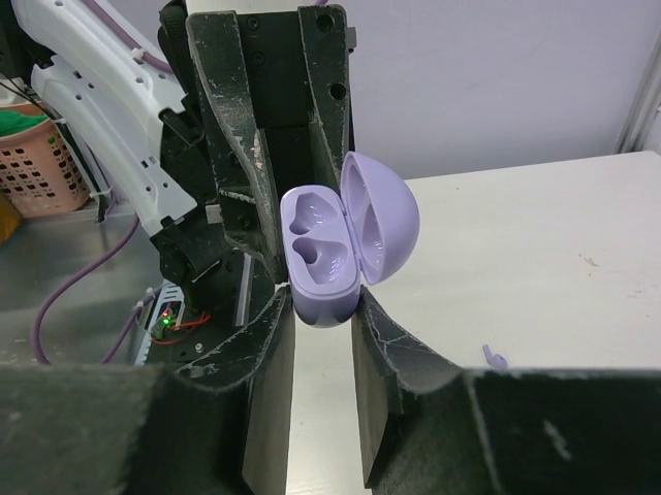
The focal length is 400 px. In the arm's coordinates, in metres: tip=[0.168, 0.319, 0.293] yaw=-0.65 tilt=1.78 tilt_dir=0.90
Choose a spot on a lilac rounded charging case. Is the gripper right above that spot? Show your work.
Lilac rounded charging case: at (336, 237)
Going straight down, the gripper lands at: (325, 294)
Gap right in the picture ≈ 0.005 m
Gap up in the picture ≈ -0.007 m (as if seen from straight overhead; perspective puts the point's pixel above the landing spot)
Picture right, in the arm's axes = (cos(yaw), sin(yaw)) = (cos(-0.65), sin(-0.65)) = (0.796, -0.605)
Picture up, in the arm's axes = (-sin(yaw), cos(yaw)) = (0.605, 0.796)
Move = gap right × picture right + gap up × picture up = 0.005 × (0.796, -0.605) + (-0.007) × (0.605, 0.796) = (0.000, -0.009) m
Target = tip + move = (0.168, 0.319) + (0.000, -0.009) = (0.168, 0.310) m
Distance to move = √(0.000² + (-0.009)²) = 0.009 m
Lined up (within 0.02 m)? 0.009 < 0.02, so yes
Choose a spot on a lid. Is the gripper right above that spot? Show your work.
Lid: at (379, 201)
Going straight down, the gripper lands at: (325, 294)
Gap right in the picture ≈ 0.019 m
Gap up in the picture ≈ -0.012 m (as if seen from straight overhead; perspective puts the point's pixel above the landing spot)
Picture right, in the arm's axes = (cos(yaw), sin(yaw)) = (cos(-0.65), sin(-0.65)) = (0.796, -0.605)
Picture up, in the arm's axes = (-sin(yaw), cos(yaw)) = (0.605, 0.796)
Move = gap right × picture right + gap up × picture up = 0.019 × (0.796, -0.605) + (-0.012) × (0.605, 0.796) = (0.008, -0.021) m
Target = tip + move = (0.168, 0.319) + (0.008, -0.021) = (0.176, 0.298) m
Distance to move = √(0.008² + (-0.021)²) = 0.022 m
Lined up (within 0.02 m)? 0.022 ≥ 0.02, so no
